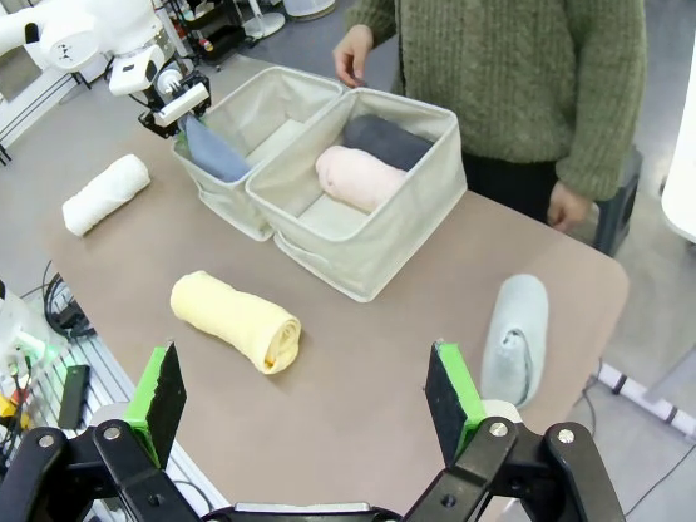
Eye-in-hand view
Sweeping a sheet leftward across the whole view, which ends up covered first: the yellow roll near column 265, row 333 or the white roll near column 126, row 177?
the yellow roll

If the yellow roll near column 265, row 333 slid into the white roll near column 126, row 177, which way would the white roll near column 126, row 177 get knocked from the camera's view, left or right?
left

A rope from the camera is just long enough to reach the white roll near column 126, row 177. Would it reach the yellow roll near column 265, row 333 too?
yes

